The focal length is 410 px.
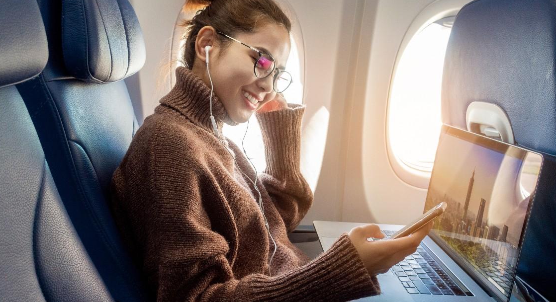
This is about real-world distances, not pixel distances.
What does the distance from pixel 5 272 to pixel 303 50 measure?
141cm

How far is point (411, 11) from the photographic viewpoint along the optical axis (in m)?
1.73

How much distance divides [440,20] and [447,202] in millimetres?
951

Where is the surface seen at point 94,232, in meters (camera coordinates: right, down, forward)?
(-0.40, 0.18, 0.90)

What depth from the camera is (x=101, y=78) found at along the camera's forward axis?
37.9 inches

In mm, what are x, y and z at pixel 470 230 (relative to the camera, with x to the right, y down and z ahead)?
(508, 210, 1078)

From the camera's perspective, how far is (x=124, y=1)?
3.74ft

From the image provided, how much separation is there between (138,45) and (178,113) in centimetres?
24

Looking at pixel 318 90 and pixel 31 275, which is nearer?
pixel 31 275

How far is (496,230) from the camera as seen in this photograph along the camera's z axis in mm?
958

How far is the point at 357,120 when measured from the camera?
1889mm

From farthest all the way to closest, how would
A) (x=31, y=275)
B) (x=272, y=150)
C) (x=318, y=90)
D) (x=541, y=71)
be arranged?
(x=318, y=90), (x=272, y=150), (x=541, y=71), (x=31, y=275)

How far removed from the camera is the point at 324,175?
1.98 meters

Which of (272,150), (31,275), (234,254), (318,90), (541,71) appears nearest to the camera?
(31,275)

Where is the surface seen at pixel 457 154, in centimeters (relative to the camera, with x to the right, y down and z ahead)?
(53, 1, 120)

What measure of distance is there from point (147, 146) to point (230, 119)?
359 mm

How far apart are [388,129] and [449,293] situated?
1.01m

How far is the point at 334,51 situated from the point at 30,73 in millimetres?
1344

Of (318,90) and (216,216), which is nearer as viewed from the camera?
(216,216)

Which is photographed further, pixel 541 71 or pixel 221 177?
pixel 221 177

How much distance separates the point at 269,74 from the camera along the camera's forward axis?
1.18 meters

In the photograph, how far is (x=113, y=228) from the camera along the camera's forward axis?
0.94 m

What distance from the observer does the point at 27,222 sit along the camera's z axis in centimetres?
66
